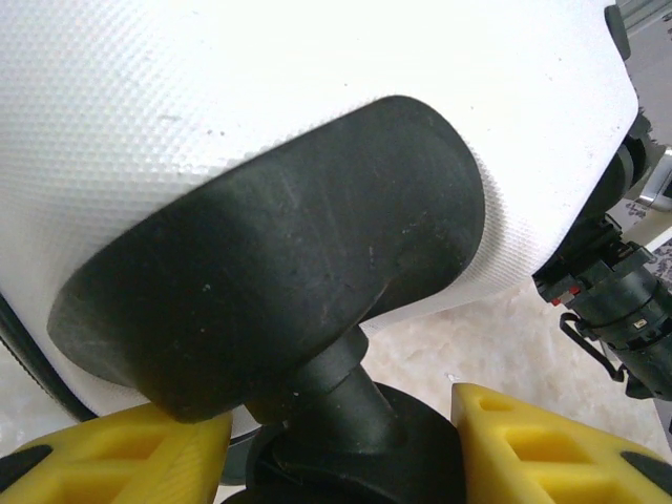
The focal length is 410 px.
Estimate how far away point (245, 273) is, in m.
0.061
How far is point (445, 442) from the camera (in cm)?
8.0
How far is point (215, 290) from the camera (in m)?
0.061
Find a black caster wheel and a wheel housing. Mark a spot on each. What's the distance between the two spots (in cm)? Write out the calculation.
Black caster wheel: at (357, 452), depth ≈ 7.5 cm
Wheel housing: at (284, 263), depth ≈ 6.2 cm
Difference across the image ≈ 3.6 cm
Depth difference = 7.5 − 6.2 = 1.3 cm
Distance = √(difference across the image² + depth difference²) = √(3.6² + 1.3²) = 3.8 cm
